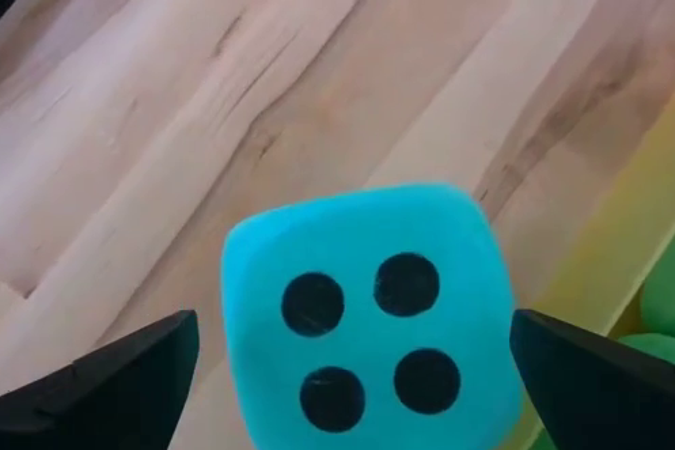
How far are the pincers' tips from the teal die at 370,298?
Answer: approximately 0.4 inches
